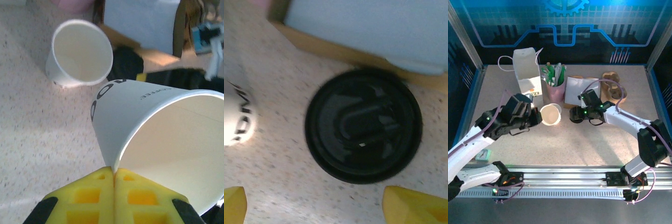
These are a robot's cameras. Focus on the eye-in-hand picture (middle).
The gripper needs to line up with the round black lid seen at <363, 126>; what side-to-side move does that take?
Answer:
The side-to-side move that centers the gripper on the round black lid seen at <363, 126> is 3.5 centimetres right.
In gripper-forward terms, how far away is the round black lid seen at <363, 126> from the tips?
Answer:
The round black lid seen at <363, 126> lies ahead of the gripper tips, along the gripper axis, by 5.5 centimetres.
